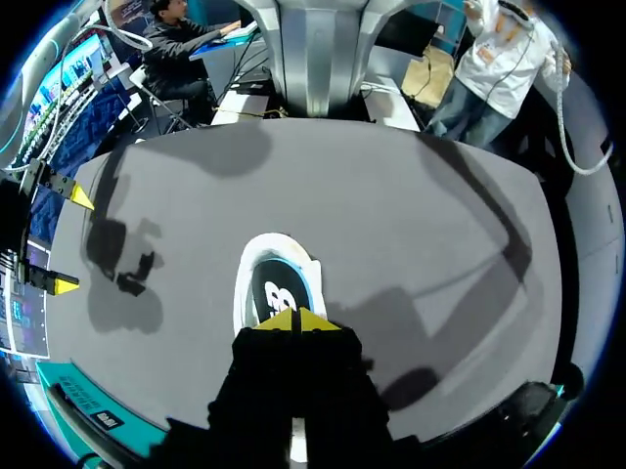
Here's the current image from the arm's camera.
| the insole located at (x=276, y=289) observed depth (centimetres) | 17.4 |
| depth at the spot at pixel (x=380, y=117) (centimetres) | 67.1 |
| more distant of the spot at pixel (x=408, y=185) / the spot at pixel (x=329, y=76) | spot at pixel (x=329, y=76) |
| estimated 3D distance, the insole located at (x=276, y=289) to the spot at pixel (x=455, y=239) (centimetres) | 29.7 |
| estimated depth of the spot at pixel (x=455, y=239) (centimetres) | 28.0 |
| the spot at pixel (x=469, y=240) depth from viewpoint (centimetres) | 27.9 |
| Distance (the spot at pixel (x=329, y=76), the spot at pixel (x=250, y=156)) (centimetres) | 42.2 |
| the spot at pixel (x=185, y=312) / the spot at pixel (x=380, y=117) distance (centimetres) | 84.2 |
